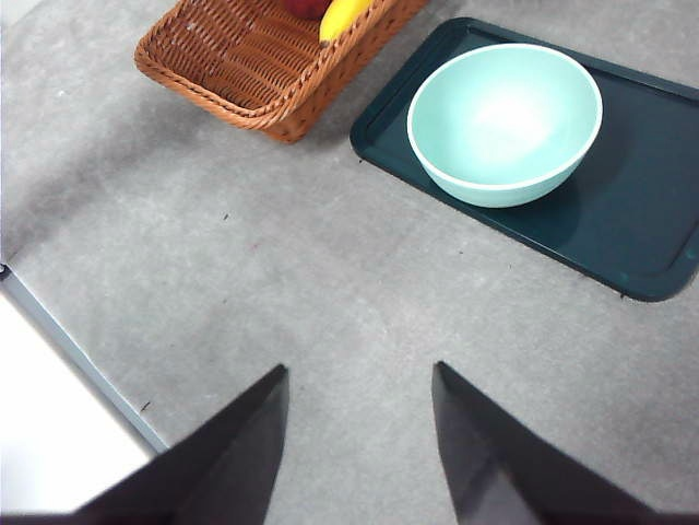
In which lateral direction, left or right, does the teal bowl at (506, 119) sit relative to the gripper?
right

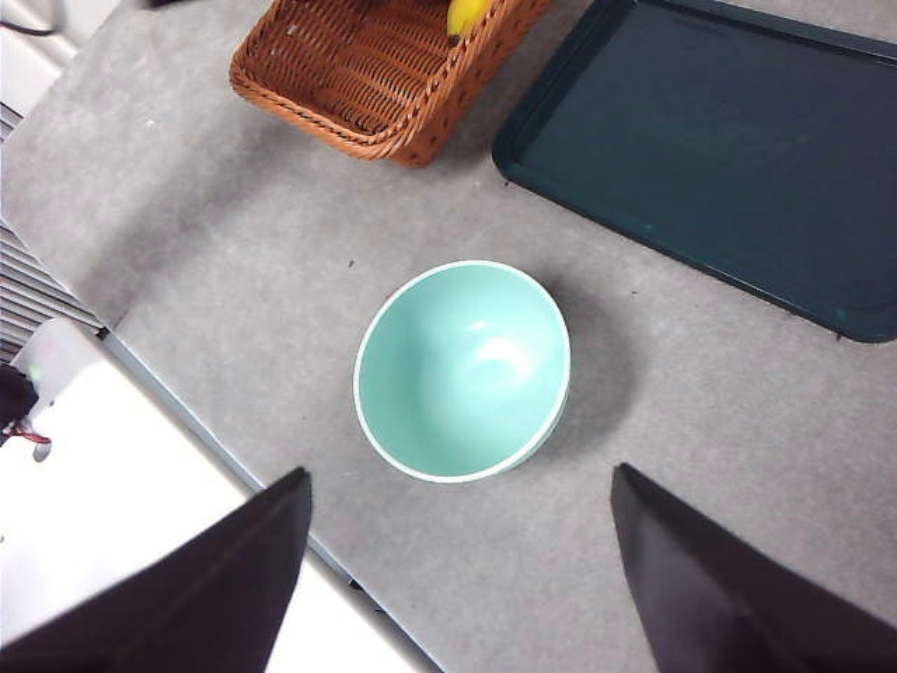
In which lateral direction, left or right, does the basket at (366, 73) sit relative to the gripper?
left

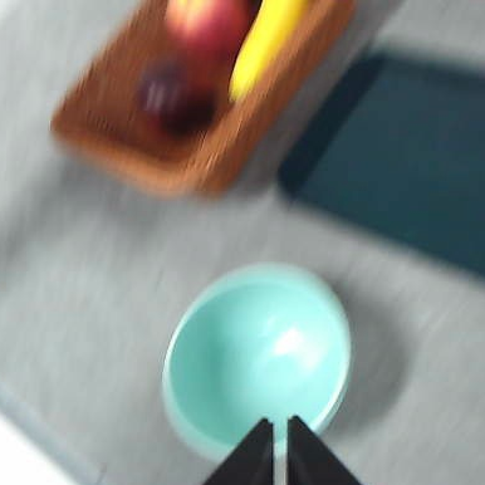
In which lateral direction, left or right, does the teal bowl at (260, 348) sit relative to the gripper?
left

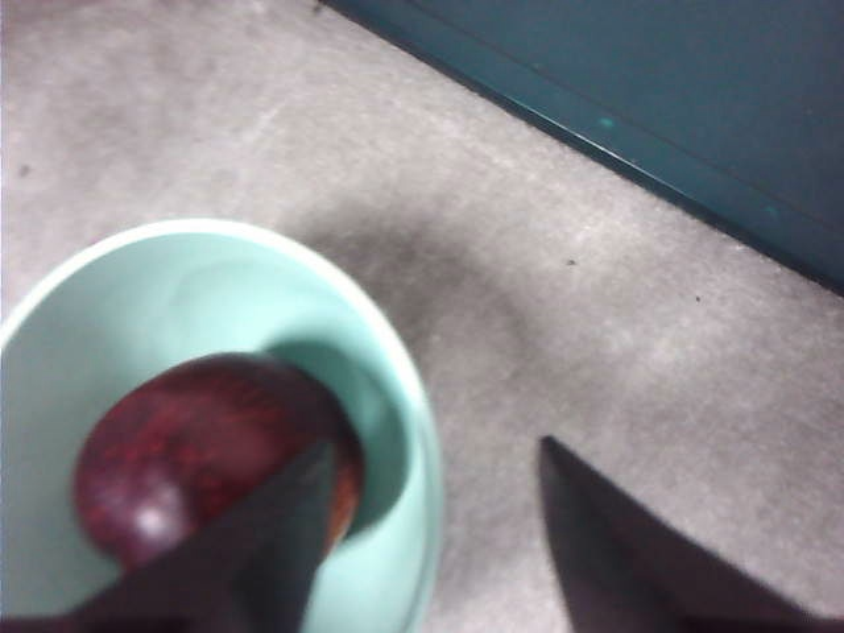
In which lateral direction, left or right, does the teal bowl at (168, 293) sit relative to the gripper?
left

